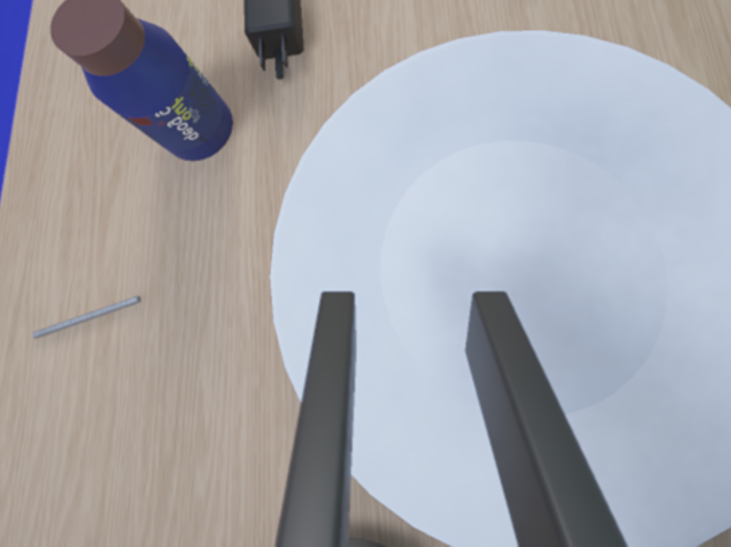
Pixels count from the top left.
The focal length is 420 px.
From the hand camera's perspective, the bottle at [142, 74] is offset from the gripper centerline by 4.8 cm up.
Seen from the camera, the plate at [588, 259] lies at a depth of 20.2 cm.
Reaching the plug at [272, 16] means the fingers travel 6.4 cm to the left, 6.9 cm up and 16.3 cm forward.
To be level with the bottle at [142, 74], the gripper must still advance 9.4 cm.
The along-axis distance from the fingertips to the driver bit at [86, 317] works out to 8.4 cm.
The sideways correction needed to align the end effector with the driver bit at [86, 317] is 16.1 cm to the left.
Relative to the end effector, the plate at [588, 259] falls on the right.
